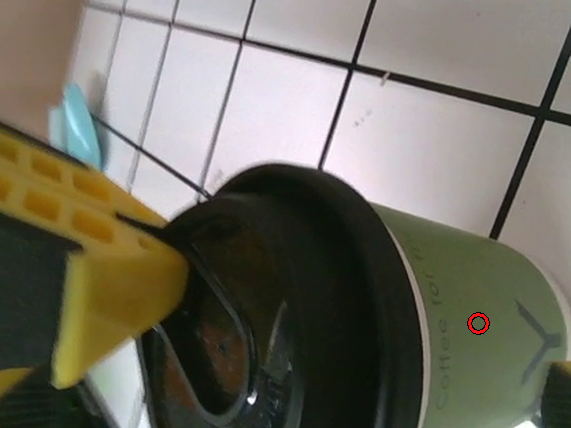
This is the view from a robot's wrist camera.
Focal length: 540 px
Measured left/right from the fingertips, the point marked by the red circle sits 4.3 centimeters to the right.
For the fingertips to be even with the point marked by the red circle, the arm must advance 3.1 centimeters.
